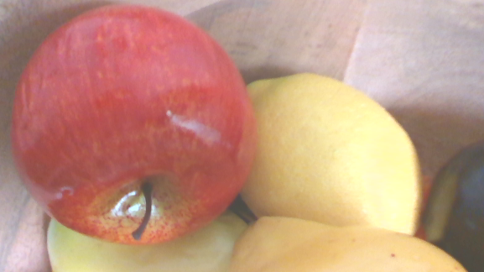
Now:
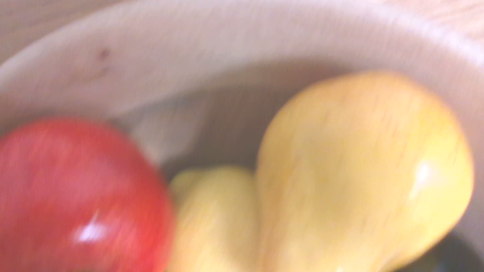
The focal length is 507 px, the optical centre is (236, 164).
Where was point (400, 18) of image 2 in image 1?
out of view
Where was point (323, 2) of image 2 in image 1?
out of view
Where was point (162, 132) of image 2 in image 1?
[233, 38]
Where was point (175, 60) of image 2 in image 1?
out of view
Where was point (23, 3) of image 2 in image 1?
out of view
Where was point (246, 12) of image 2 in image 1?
out of view
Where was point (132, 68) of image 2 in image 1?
out of view
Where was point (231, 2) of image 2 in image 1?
out of view
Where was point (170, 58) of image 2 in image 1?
out of view
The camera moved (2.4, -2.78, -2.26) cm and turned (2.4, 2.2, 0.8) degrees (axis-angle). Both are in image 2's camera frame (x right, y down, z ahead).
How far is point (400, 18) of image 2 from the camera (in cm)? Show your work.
Match in image 1: out of view, so can't triangulate
Depth by eye ~ 18.4 cm
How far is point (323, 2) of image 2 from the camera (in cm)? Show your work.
Match in image 1: out of view, so can't triangulate
Depth by eye ~ 18.7 cm
